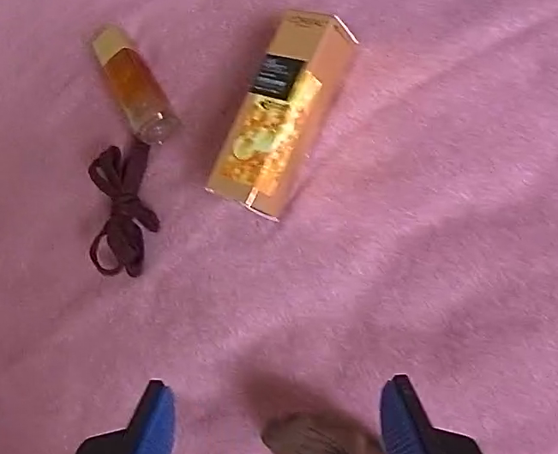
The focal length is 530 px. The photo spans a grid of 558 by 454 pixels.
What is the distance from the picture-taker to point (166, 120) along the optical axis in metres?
0.363

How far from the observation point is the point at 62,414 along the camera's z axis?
1.260 feet

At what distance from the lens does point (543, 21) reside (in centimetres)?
26.1

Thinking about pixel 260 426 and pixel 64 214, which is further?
pixel 64 214

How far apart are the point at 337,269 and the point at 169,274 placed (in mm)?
122

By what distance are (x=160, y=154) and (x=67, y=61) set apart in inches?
6.92

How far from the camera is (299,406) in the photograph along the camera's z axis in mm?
290

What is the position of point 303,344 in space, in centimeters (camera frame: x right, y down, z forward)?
(1.4, 6.7, 29.7)

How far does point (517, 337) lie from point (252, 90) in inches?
7.87

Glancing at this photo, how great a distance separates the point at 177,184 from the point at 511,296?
0.755ft

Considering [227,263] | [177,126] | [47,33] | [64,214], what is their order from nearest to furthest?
1. [227,263]
2. [177,126]
3. [64,214]
4. [47,33]

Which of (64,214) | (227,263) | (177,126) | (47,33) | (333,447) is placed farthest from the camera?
(47,33)

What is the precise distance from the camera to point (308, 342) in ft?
0.971

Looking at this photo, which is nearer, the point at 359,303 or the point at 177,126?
the point at 359,303

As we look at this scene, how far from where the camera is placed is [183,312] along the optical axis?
34.2cm

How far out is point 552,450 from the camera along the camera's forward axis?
218 millimetres

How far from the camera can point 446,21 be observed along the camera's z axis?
0.289 metres

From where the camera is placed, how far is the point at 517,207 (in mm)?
254

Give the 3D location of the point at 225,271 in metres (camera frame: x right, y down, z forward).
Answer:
(-0.034, 0.028, 0.331)

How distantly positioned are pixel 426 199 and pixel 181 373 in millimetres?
192

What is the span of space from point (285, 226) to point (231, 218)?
1.58 inches

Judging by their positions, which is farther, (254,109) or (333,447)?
(254,109)

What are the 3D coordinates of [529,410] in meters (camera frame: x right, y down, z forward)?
(0.125, 0.089, 0.229)
